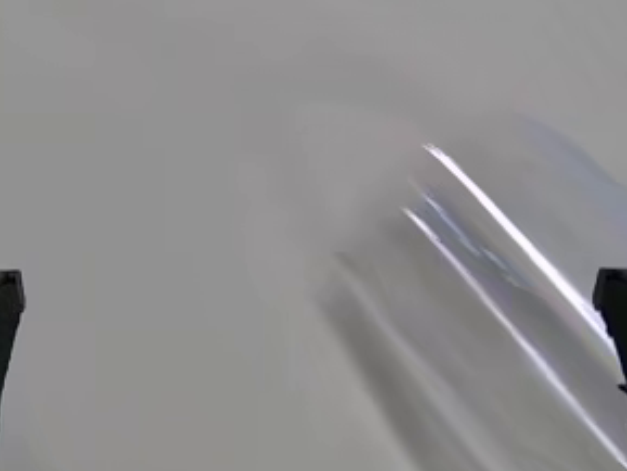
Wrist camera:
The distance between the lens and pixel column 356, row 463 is 21.4 centimeters.
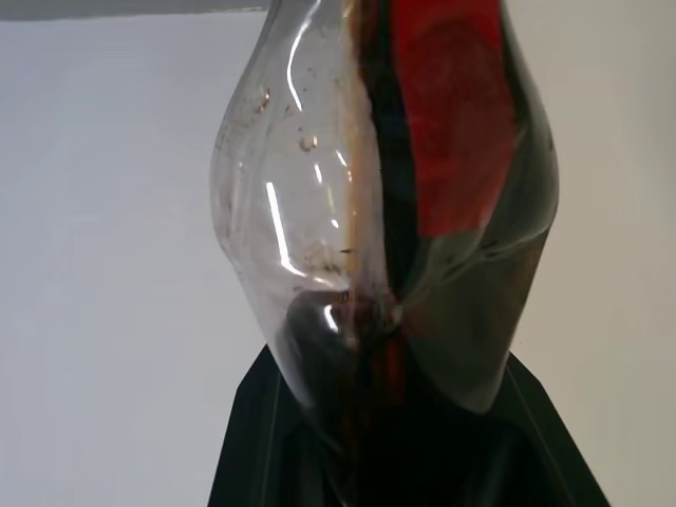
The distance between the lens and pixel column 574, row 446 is 6.3 centimeters.
